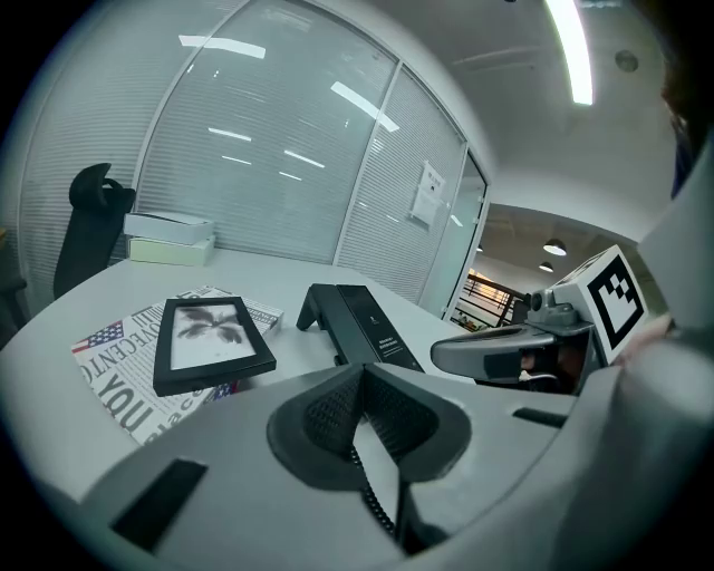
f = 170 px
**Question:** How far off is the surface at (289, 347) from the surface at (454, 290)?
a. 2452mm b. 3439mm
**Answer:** a.

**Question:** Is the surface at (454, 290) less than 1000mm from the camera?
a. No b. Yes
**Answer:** a.

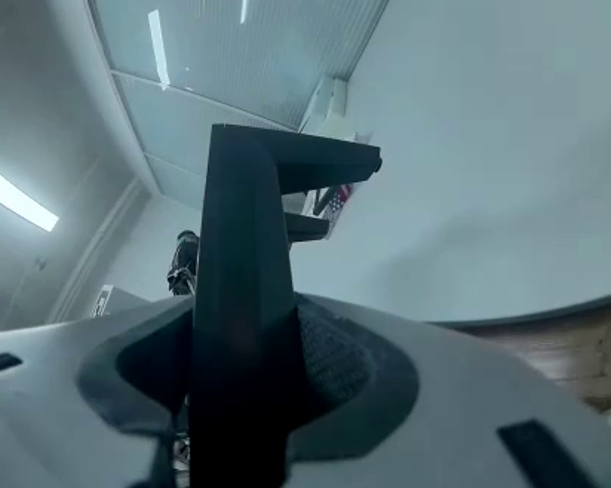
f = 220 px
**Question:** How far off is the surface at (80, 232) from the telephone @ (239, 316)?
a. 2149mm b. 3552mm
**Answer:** b.

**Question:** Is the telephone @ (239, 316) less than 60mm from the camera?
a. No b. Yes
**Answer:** a.

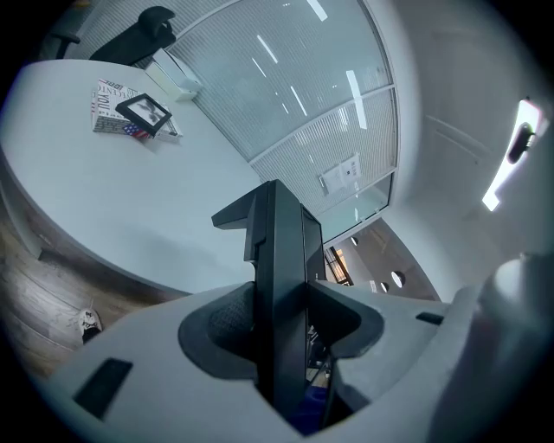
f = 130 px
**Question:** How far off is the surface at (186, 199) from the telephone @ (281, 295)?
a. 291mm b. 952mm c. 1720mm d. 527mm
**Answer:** a.

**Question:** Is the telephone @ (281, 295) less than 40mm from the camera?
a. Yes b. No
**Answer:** b.

